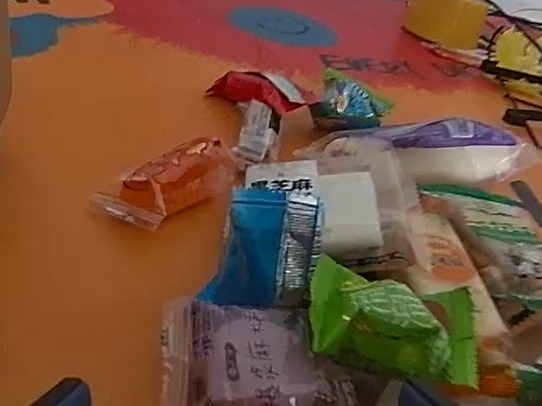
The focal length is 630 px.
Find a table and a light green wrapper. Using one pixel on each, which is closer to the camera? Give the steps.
Table: at (87, 319), depth ≈ 22.0 cm
Light green wrapper: at (382, 323), depth ≈ 19.1 cm
Depths: 19.1 < 22.0
Answer: light green wrapper
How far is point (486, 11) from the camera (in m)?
0.565
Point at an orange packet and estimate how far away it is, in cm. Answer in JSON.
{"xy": [171, 184], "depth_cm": 26.0}
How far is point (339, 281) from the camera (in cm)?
21.0
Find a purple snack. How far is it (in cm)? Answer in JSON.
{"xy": [256, 370], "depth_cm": 18.8}
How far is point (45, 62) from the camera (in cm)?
37.2
